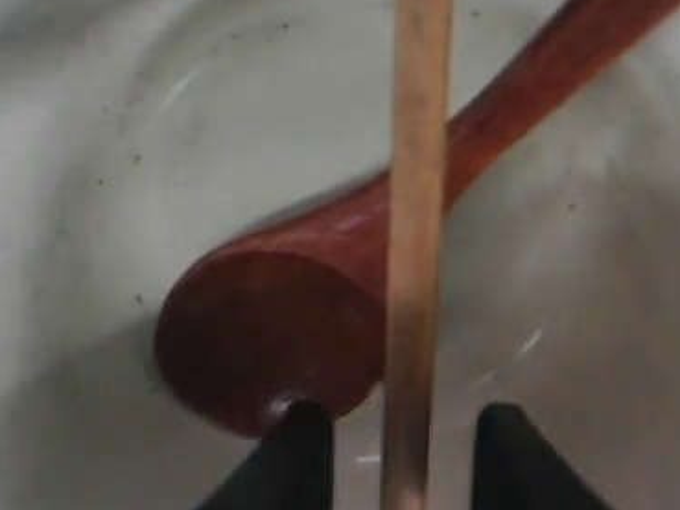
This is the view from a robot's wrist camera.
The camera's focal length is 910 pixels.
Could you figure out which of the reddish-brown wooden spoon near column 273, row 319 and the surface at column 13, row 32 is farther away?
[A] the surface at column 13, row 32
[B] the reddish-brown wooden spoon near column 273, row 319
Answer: [B]
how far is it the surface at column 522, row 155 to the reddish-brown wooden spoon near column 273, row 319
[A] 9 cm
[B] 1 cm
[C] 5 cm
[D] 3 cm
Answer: [C]
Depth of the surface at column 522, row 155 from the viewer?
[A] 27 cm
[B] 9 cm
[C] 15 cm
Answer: [C]
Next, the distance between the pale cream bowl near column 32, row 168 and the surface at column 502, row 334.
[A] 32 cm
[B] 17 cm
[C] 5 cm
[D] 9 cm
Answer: [D]
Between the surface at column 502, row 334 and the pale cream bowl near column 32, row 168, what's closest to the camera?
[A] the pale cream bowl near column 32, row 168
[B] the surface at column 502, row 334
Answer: [A]
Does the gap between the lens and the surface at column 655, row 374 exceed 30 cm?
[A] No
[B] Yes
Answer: [A]
